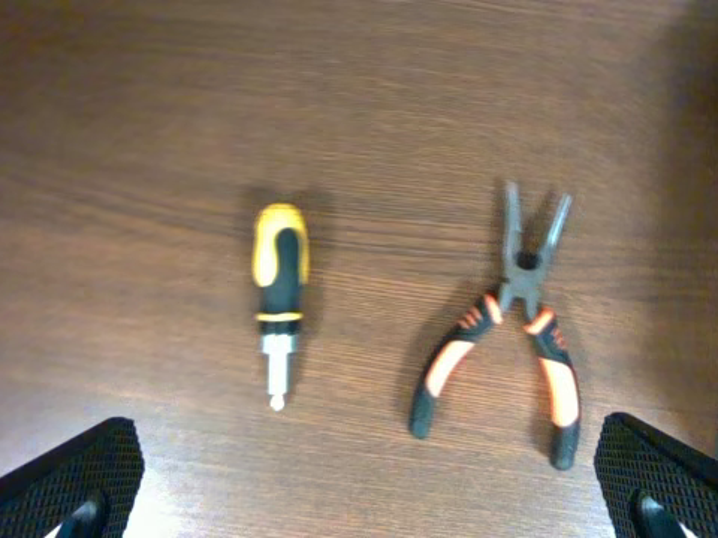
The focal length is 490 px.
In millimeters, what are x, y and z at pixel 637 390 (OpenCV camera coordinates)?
(164, 72, 279)

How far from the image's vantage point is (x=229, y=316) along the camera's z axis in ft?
0.997

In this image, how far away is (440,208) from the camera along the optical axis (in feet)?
0.975

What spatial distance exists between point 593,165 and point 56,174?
34.2 cm

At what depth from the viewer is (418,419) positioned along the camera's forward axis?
0.275 m

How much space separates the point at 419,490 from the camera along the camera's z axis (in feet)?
0.941

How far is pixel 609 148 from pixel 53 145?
0.355 meters

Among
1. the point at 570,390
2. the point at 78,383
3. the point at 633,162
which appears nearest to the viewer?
the point at 570,390

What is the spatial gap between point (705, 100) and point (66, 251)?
41.1 centimetres

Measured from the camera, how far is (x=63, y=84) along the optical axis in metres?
0.325

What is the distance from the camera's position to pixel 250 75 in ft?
1.029

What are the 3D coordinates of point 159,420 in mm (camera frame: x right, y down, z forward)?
(-124, 94, 303)

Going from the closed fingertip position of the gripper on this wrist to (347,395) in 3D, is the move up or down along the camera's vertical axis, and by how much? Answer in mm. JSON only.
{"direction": "down", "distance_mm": 42}

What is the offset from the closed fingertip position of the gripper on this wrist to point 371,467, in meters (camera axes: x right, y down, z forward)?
(0.006, 0.085, 0.195)

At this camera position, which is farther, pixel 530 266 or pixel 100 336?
pixel 100 336

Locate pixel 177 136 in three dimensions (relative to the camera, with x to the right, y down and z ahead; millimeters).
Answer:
(-117, -85, 315)

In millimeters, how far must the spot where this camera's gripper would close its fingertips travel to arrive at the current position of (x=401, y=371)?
201

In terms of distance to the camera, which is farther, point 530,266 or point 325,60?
point 325,60

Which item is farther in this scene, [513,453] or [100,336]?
[100,336]

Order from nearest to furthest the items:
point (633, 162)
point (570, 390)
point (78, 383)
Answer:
point (570, 390) → point (633, 162) → point (78, 383)

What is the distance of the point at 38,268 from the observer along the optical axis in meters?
0.317

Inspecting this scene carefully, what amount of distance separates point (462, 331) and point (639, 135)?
0.162 m

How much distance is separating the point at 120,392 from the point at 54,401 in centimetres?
4.4

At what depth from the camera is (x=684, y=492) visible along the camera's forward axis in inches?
2.71

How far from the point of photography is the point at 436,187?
0.298 meters

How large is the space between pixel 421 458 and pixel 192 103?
0.264 meters

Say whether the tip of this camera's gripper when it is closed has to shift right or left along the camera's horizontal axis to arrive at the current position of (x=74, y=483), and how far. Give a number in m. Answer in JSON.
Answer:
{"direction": "left", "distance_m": 0.046}
